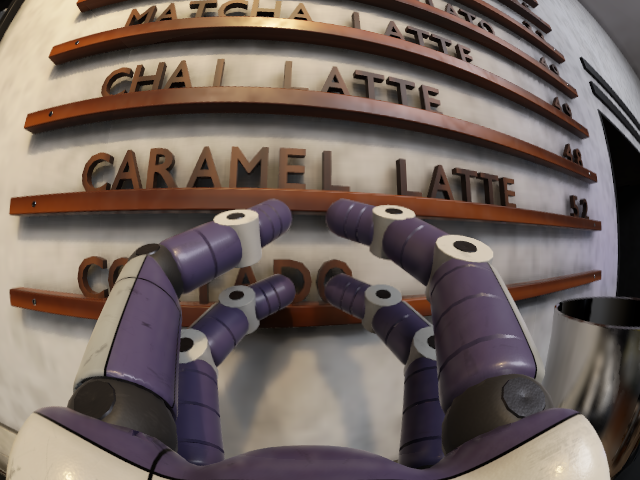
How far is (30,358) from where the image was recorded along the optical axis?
0.19 metres

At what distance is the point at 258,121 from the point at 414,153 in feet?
0.57

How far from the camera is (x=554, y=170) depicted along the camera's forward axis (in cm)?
35.9

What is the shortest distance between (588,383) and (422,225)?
0.22 m

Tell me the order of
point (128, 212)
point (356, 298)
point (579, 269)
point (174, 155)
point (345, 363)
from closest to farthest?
point (356, 298) < point (128, 212) < point (174, 155) < point (345, 363) < point (579, 269)

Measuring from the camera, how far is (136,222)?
0.23 m

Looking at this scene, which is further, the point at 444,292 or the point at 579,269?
the point at 579,269

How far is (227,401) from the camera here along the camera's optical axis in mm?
242

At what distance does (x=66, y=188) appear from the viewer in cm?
21.0

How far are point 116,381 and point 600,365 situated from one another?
0.30 m

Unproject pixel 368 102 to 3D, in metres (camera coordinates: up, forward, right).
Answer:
(0.139, 0.257, 0.049)

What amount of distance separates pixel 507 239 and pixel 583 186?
31.4 cm

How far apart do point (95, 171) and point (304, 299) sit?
0.26 meters

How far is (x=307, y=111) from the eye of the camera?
25.4 cm

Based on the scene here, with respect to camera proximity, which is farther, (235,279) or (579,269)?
(579,269)

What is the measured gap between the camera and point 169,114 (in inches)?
9.25

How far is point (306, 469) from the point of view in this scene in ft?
0.10

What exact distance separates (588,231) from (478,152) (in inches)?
14.27

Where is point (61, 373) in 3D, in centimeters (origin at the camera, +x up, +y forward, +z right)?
(-15.5, 19.8, -29.9)

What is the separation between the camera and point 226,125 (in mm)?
251

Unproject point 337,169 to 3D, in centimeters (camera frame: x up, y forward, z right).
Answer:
(7.0, 27.3, 1.7)

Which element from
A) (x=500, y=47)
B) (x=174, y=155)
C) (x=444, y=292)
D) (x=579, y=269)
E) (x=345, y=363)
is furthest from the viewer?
(x=579, y=269)

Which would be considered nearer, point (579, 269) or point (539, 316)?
point (539, 316)
